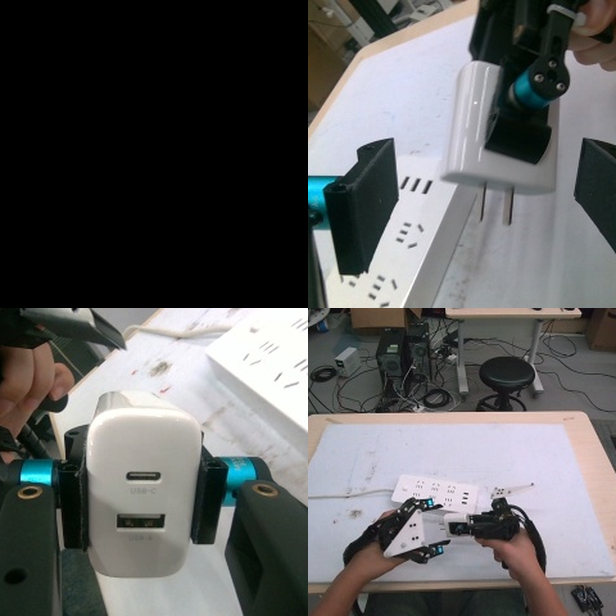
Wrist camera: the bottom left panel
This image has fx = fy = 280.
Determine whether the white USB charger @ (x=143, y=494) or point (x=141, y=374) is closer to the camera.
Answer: the white USB charger @ (x=143, y=494)
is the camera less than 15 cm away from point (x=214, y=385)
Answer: no
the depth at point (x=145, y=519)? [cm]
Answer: 8.5 cm
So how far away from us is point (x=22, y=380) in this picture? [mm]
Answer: 156 mm
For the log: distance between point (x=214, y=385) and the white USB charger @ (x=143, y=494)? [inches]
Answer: 8.8 in
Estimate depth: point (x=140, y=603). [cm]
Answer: 17.9 cm
